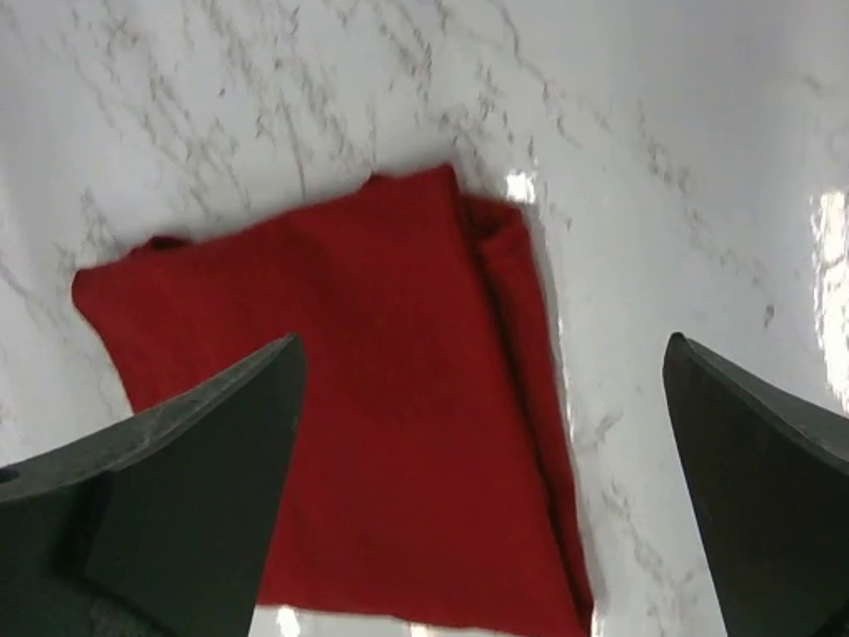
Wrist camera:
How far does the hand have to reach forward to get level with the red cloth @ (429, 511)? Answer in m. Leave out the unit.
0.037
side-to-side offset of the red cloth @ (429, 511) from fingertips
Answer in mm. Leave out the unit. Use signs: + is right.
-29
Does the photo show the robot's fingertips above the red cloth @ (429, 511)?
yes
